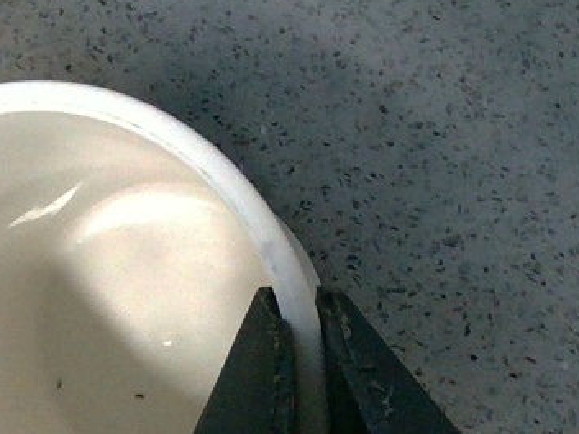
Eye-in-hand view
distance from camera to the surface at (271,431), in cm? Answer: 7.2
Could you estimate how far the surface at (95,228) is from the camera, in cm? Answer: 15.9
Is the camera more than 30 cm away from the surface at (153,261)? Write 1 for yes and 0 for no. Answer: 0
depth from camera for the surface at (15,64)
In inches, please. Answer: 8.0
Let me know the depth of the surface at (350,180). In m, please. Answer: 0.198
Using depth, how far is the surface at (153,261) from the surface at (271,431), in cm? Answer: 9.6
